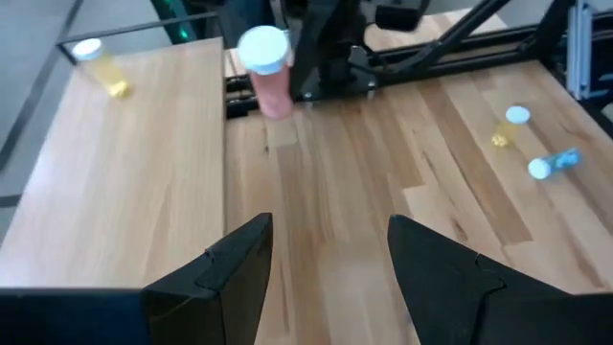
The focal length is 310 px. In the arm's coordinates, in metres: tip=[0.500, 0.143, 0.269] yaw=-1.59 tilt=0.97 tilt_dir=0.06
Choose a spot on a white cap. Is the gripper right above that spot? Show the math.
White cap: at (518, 114)
Spot straight below the gripper: (349, 340)
Offset right in the image: about 0.242 m
Offset up in the image: about 0.250 m
Image right, in the arm's axes = (cos(yaw), sin(yaw)) = (cos(-1.59), sin(-1.59)) = (-0.019, -1.000)
Image up, in the arm's axes = (-sin(yaw), cos(yaw)) = (1.000, -0.019)
Move = offset right * image right + offset up * image up = 0.242 * (-0.019, -1.000) + 0.250 * (1.000, -0.019) = (0.245, -0.247) m
Target = tip + move = (0.500, 0.143) + (0.245, -0.247) = (0.745, -0.104) m
Length of the move = sqrt(0.245^2 + (-0.247)^2) = 0.348 m
Lined up (within 0.02 m)? 0.348 >= 0.02, so no
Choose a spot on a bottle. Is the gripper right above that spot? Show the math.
Bottle: at (90, 54)
Spot straight below the gripper: (349, 340)
Offset right in the image: about -0.240 m
Offset up in the image: about 0.233 m
Image right, in the arm's axes = (cos(yaw), sin(yaw)) = (cos(-1.59), sin(-1.59)) = (-0.019, -1.000)
Image up, in the arm's axes = (-sin(yaw), cos(yaw)) = (1.000, -0.019)
Move = offset right * image right + offset up * image up = -0.240 * (-0.019, -1.000) + 0.233 * (1.000, -0.019) = (0.238, 0.236) m
Target = tip + move = (0.500, 0.143) + (0.238, 0.236) = (0.738, 0.379) m
Length of the move = sqrt(0.238^2 + 0.236^2) = 0.335 m
Lined up (within 0.02 m)? 0.335 >= 0.02, so no
